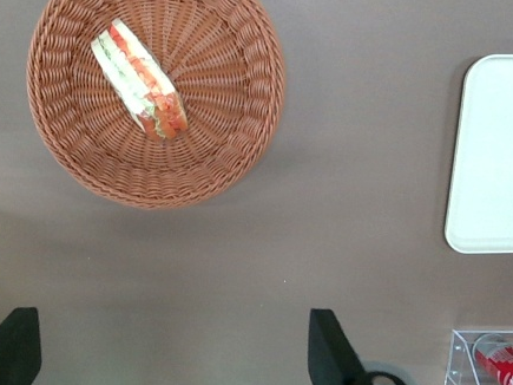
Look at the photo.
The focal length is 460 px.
[INFO] depth to the sandwich located at 138,79 (meters): 0.465
[INFO] the shallow reddish-brown basket located at 232,141 depth (from camera) (meters): 0.567
[INFO] left or right from the fingertips to the sandwich located at 138,79: left
[INFO] the shallow reddish-brown basket located at 232,141 in-plane fingertip correction (meters; count right and down as positive): (0.040, -0.019)
[INFO] wrist cam up-down from the gripper axis to the sandwich located at 138,79 (meters; positive means down): -0.091
